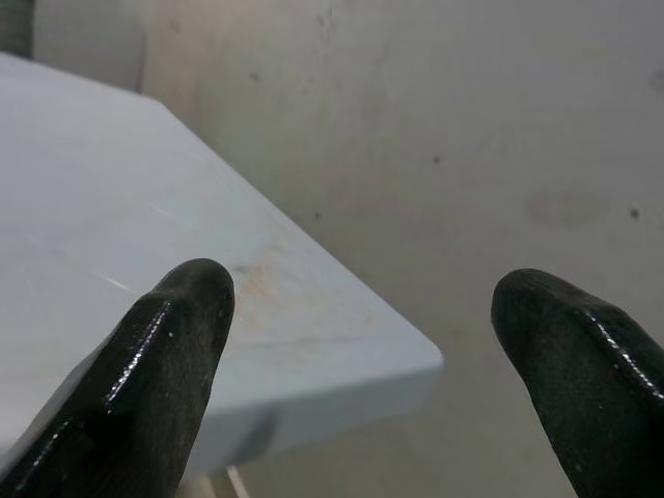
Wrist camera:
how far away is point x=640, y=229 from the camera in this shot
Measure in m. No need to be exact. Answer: Around 0.39 m
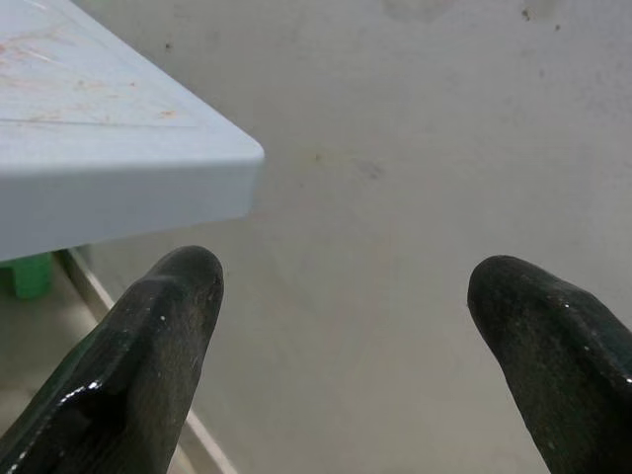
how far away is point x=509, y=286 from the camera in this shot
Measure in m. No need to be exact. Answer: Around 0.09 m
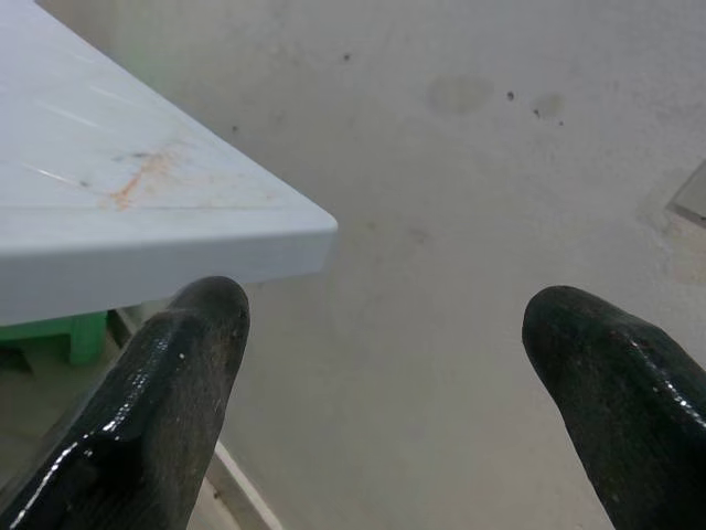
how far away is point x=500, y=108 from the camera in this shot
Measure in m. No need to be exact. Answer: Around 0.48 m
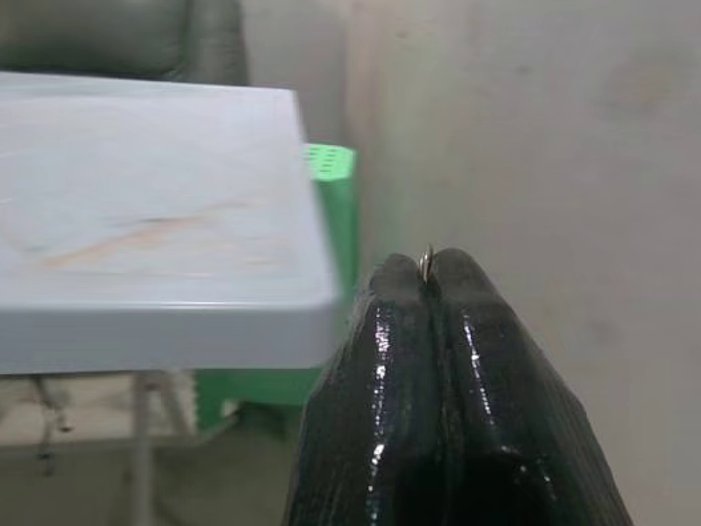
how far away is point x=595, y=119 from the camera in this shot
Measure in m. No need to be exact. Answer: Around 0.38 m
